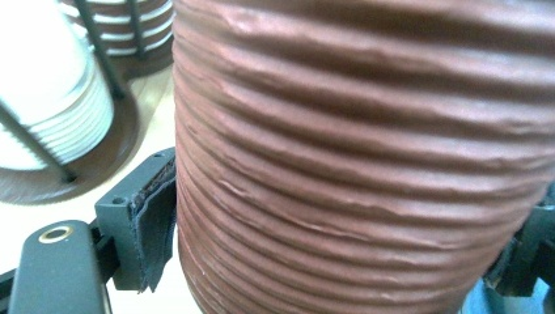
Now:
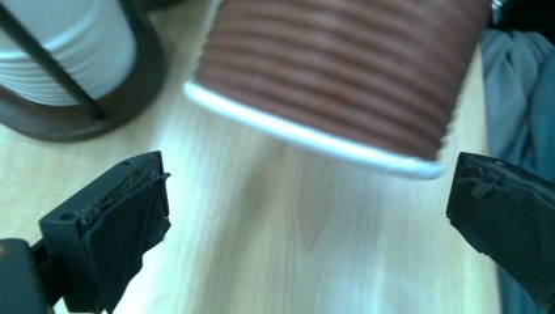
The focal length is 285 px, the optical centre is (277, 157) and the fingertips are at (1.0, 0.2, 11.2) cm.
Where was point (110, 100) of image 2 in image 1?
[80, 164]
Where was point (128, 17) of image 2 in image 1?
[110, 87]
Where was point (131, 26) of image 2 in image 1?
[112, 96]
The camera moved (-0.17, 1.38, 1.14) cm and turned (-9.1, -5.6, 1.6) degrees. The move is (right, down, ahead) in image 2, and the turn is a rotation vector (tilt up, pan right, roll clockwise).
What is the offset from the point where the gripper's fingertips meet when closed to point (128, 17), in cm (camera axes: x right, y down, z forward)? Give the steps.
In image 1: (110, 87)
Lens distortion: small
Corrected for the turn = (110, 87) rotated by (9.1, 5.6, -1.6) degrees = (136, 46)
Parallax in y = 46 - 17 = 29 px
Pixels from centre = 46 - 157 = -111 px
Depth = (focal length * move down - pixels from centre * move ahead) / parallax = (285 * 1.38 - (-111) * 1.14) / 29 = (393.3 - (-126.54)) / 29 = 519.84 / 29 = 17.9 cm
Right of the camera = (x - centre x) * depth / focal length = (128 - 277) * 17.9 / 285 = -9.4 cm
Down from the camera = (y - centre y) * depth / focal length = (17 - 157) * 17.9 / 285 = -8.8 cm
From the fingertips = (right, down, depth) - fingertips = (-9.4, -8.8, 17.9) - (1.0, 0.2, 11.2) = (-10.4, -9.0, 6.7) cm
Is that point where the fingertips would close? no
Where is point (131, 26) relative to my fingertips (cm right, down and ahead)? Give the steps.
In image 1: (112, 96)
Lens distortion: small
Corrected for the turn = (112, 96) rotated by (9.1, 5.6, -1.6) degrees = (139, 55)
Parallax in y = 55 - 26 = 29 px
Pixels from centre = 55 - 157 = -102 px
Depth = (focal length * move down - pixels from centre * move ahead) / parallax = (285 * 1.38 - (-102) * 1.14) / 29 = (393.3 - (-116.28)) / 29 = 509.58 / 29 = 17.6 cm
Right of the camera = (x - centre x) * depth / focal length = (131 - 277) * 17.6 / 285 = -9.0 cm
Down from the camera = (y - centre y) * depth / focal length = (26 - 157) * 17.6 / 285 = -8.1 cm
From the fingertips = (right, down, depth) - fingertips = (-9.0, -8.1, 17.6) - (1.0, 0.2, 11.2) = (-10.0, -8.3, 6.4) cm
Is that point where the fingertips would close? no
